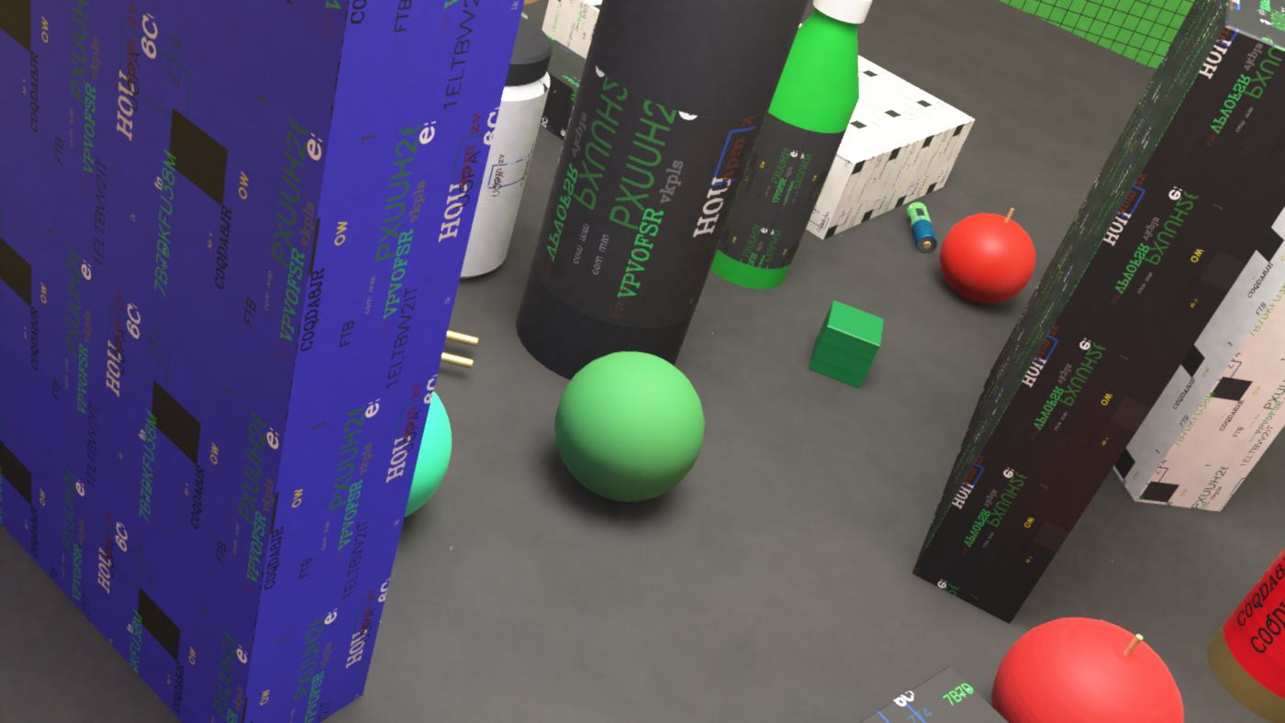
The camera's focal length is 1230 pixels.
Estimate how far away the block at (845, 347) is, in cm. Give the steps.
Real span ≈ 4.1 cm
Edge pixels: (834, 378), (860, 310)
Span in pixels = √((860 - 834)² + (378 - 310)²) = 73 px
Distance from the camera = focal length × real span / span in pixels = 1230 × 4.1 / 73 = 69.1 cm
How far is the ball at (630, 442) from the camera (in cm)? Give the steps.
Real span ≈ 6.5 cm
Edge pixels: (630, 351), (630, 501)
Span in pixels = 501 - 351 = 150 px
Distance from the camera = focal length × real span / span in pixels = 1230 × 6.5 / 150 = 53.3 cm
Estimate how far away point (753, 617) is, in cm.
52.3
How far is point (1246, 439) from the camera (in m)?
0.660
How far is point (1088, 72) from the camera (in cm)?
133.6
